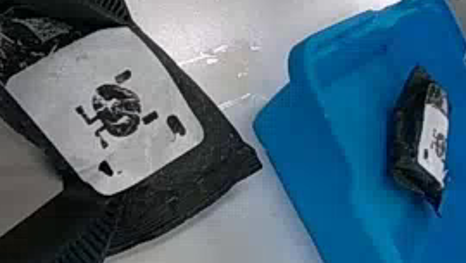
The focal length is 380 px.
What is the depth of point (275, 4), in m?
0.312
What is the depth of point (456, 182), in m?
0.441
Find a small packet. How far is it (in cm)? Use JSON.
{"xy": [418, 139], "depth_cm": 34.7}
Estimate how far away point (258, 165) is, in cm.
22.8
